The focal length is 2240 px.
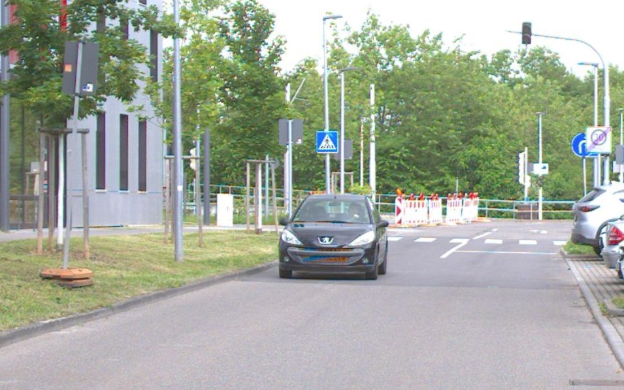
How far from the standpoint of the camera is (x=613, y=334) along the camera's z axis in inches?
981

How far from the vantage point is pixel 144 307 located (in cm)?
2622

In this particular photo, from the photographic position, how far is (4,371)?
18.1m

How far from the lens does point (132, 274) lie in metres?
32.3

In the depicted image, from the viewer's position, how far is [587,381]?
18.7 m

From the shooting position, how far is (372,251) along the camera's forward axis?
122 ft

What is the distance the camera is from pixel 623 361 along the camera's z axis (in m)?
21.0

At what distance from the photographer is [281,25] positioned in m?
58.1

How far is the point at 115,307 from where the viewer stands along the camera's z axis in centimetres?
2524
